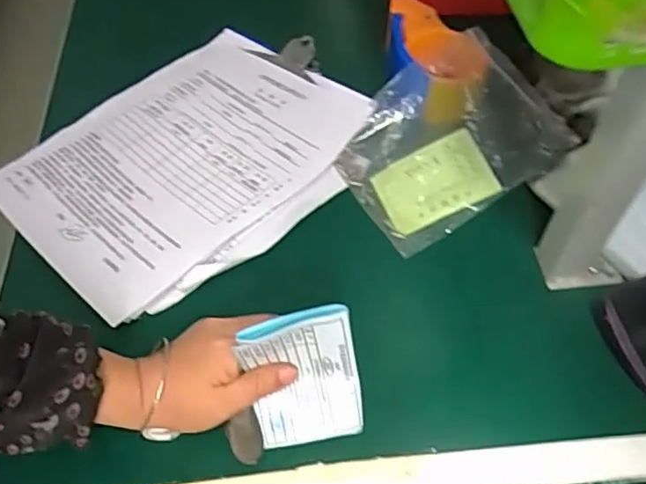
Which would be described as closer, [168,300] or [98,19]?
[168,300]

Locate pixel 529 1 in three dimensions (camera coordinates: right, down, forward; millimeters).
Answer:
(89, -104, 258)

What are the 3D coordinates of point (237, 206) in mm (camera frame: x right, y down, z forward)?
(-74, -31, 510)

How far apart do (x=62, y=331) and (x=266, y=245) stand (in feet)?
0.62

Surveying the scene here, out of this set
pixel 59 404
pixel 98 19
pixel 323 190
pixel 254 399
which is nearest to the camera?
pixel 59 404

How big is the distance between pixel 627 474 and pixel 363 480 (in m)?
0.17

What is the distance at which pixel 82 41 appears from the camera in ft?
3.11

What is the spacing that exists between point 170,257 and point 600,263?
1.134ft

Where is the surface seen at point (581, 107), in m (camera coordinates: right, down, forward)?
(0.264, -0.137, 0.608)

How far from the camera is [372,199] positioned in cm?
52.9

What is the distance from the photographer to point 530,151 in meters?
0.52

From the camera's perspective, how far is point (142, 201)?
52.1 cm

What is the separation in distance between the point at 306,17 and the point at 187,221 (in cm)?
49.6

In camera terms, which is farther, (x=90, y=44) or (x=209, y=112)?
(x=90, y=44)

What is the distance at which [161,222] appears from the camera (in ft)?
1.64

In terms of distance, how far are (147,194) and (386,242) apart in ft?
0.71

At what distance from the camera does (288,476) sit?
1.255ft

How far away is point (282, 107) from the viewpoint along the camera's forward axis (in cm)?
59.5

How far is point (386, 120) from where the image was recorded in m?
0.55

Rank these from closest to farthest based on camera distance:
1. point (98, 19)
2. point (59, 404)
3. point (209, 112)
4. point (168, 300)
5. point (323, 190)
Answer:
1. point (59, 404)
2. point (168, 300)
3. point (323, 190)
4. point (209, 112)
5. point (98, 19)

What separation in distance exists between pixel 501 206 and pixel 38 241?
38.8 centimetres

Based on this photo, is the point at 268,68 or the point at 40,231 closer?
the point at 40,231

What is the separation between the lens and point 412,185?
51.9 centimetres
